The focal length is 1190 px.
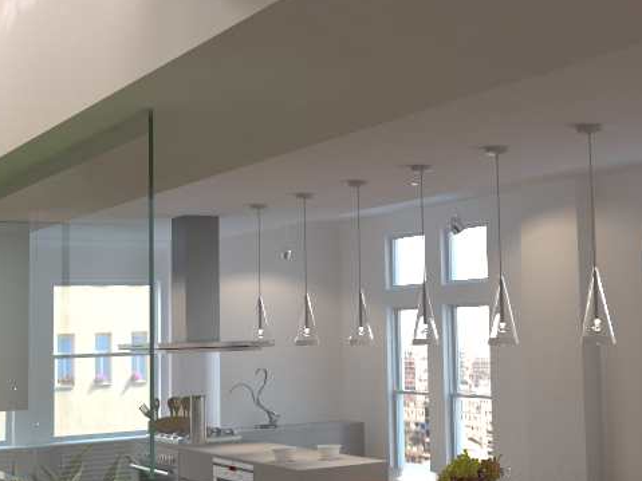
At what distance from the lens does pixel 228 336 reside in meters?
11.5

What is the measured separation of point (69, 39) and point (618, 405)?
5838 mm

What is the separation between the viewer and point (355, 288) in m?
11.8

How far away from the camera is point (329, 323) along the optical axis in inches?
473

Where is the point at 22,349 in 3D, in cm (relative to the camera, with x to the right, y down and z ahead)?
(-109, 40, 456)

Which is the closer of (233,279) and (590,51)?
(590,51)

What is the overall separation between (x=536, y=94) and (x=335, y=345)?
7659 mm

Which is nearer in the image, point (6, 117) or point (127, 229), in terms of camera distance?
point (127, 229)

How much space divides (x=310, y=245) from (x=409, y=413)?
203 centimetres

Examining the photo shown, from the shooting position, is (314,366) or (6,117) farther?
(314,366)

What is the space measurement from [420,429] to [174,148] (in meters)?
7.16

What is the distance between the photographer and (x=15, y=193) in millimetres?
4711

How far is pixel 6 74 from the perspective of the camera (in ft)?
13.9

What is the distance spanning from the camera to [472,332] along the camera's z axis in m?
10.2

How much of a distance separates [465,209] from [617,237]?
1968 mm

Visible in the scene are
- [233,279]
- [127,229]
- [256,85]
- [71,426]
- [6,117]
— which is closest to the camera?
[256,85]

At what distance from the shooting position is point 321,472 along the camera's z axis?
23.1 ft

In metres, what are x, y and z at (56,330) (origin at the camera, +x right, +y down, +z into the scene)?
(-0.88, 0.30, 4.15)

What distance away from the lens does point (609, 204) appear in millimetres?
8461

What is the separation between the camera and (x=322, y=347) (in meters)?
11.9

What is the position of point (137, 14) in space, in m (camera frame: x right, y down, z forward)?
(-0.45, -0.57, 3.03)

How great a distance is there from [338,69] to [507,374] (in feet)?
22.9

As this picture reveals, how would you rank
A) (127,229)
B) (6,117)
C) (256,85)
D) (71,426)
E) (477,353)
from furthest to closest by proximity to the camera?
(477,353) → (6,117) → (71,426) → (127,229) → (256,85)
